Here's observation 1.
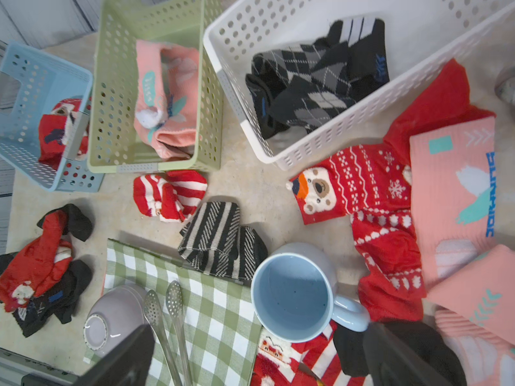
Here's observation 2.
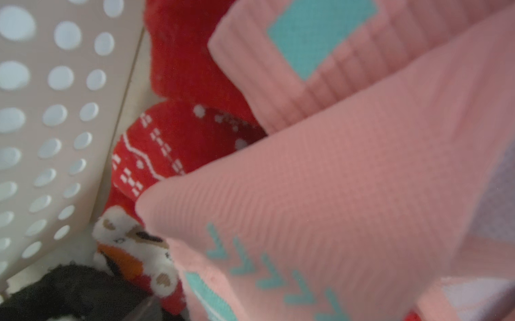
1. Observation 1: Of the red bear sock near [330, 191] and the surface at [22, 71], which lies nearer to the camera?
The red bear sock near [330, 191]
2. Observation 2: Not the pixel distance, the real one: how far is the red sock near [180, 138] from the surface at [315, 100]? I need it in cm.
6.3 centimetres
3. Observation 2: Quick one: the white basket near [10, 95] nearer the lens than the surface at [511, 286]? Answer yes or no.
Yes
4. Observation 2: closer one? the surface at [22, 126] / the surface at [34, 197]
The surface at [22, 126]
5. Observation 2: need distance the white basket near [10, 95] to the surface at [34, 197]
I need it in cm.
5.1 centimetres
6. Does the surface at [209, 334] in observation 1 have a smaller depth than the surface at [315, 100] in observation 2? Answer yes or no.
No
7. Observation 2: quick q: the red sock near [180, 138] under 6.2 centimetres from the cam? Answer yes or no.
No
